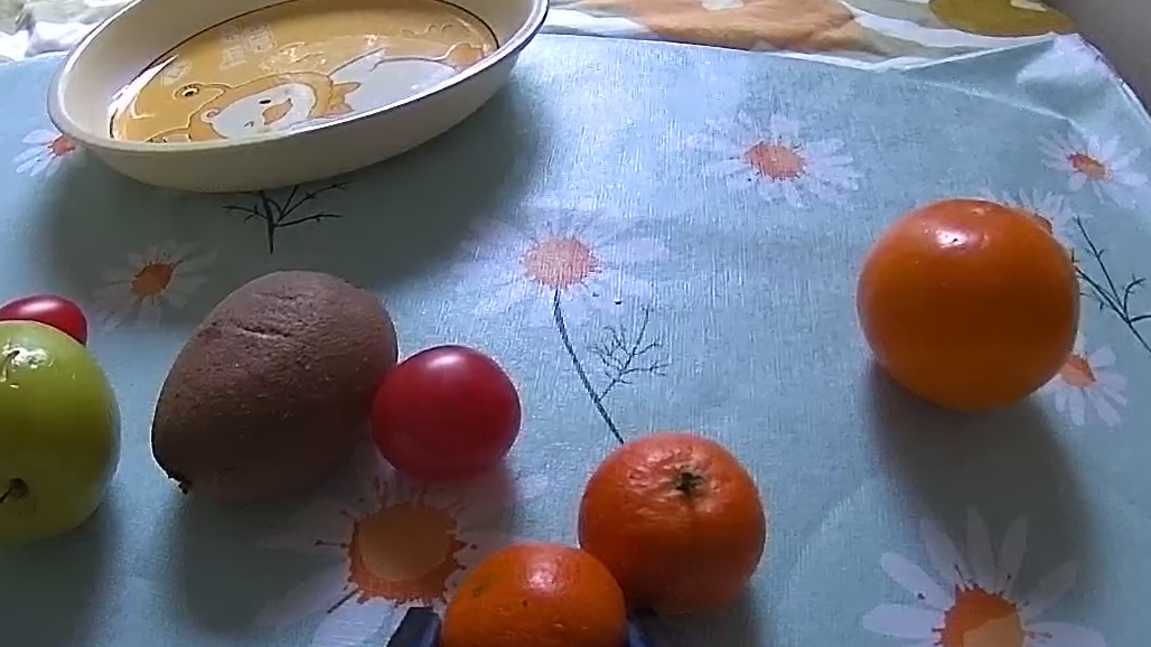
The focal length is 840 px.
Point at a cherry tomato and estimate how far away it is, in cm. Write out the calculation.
Location: (445, 412)
Edge pixels: (372, 413), (520, 413)
Span in pixels = 520 - 372 = 148 px
True span ~ 3.3 cm
Depth = focal length * true span / span in pixels = 840 * 3.3 / 148 = 18.7 cm
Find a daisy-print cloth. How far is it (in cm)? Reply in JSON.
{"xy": [656, 225], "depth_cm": 25.5}
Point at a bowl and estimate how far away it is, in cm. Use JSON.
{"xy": [320, 58], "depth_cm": 32.1}
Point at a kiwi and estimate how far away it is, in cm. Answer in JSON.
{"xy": [270, 386], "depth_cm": 17.7}
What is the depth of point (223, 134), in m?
0.288
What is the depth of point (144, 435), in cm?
20.8
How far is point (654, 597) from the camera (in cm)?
15.8
